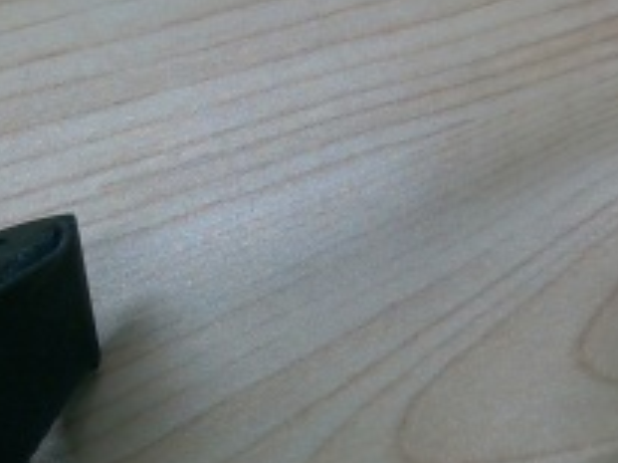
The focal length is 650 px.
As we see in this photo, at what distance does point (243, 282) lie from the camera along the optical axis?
0.339ft

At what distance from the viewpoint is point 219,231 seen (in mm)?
107

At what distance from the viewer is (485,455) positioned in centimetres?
9.0

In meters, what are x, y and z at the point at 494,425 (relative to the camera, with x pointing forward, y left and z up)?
(0.092, -0.027, -0.028)

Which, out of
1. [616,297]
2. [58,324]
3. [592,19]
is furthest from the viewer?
[592,19]

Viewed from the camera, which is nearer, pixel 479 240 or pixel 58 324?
pixel 58 324

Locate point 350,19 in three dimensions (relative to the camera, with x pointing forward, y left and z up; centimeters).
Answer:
(12.4, -0.8, 4.0)

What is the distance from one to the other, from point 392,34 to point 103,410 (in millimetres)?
82

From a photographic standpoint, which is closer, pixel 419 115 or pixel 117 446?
pixel 117 446

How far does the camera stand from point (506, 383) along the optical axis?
0.309ft

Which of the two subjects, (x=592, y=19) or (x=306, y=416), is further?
(x=592, y=19)

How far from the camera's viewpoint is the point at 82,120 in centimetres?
11.7

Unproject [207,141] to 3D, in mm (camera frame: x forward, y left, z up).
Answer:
(114, 17, 15)

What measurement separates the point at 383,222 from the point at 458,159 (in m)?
0.018

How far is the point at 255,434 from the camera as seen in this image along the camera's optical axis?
93mm

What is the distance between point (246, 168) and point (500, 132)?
0.146ft

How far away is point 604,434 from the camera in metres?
0.090

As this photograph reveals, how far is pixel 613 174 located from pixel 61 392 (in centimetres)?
9.1

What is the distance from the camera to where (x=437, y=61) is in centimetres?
11.9

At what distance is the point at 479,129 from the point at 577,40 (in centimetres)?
2.8

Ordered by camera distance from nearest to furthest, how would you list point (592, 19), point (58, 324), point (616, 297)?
point (58, 324) → point (616, 297) → point (592, 19)

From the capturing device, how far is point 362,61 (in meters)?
0.120

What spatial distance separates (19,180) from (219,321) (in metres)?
0.043
